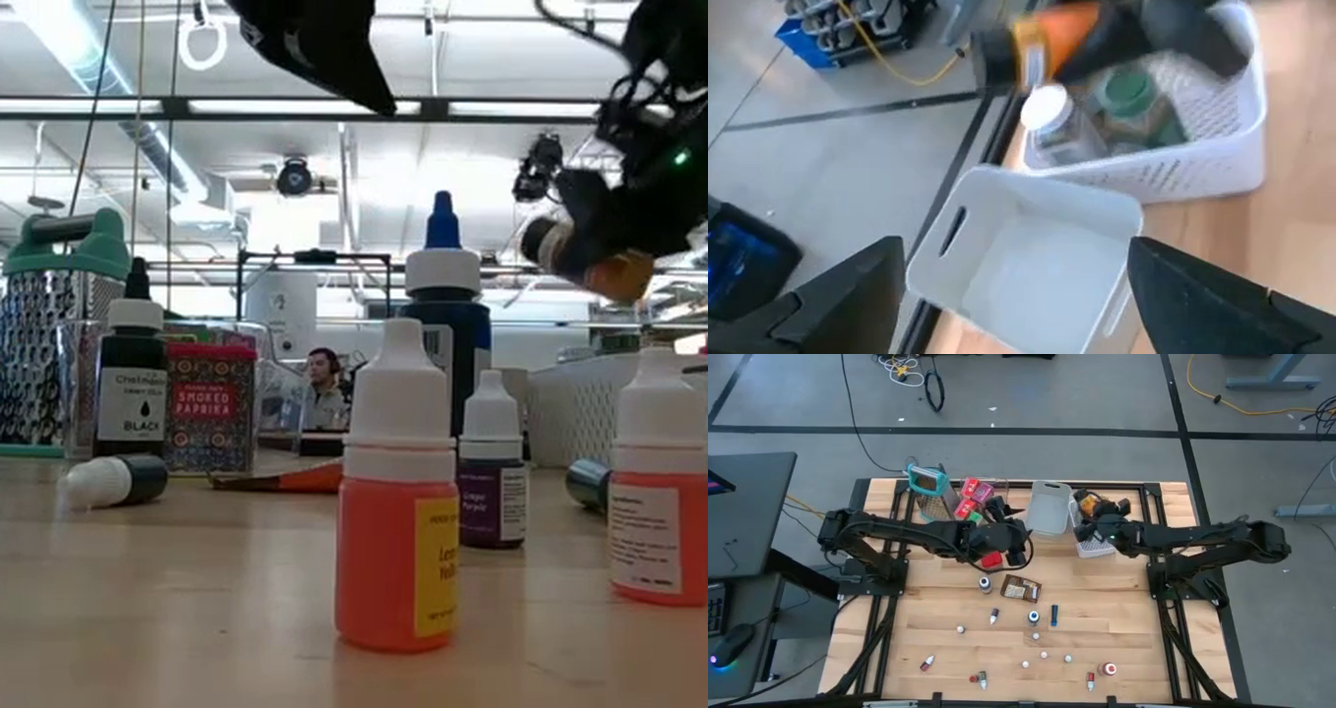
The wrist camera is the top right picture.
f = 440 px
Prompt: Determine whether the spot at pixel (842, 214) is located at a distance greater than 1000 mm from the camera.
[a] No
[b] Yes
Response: [b]

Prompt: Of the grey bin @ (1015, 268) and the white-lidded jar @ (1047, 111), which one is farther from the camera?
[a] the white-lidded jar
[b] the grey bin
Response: [b]

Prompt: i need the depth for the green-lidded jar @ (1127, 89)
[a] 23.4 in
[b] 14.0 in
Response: [b]

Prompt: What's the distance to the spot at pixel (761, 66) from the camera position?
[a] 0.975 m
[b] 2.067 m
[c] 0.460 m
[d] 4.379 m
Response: [d]

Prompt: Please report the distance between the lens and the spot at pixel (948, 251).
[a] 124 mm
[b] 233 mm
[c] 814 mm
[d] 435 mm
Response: [d]

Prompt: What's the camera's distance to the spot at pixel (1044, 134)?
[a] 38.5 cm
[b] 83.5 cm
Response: [a]

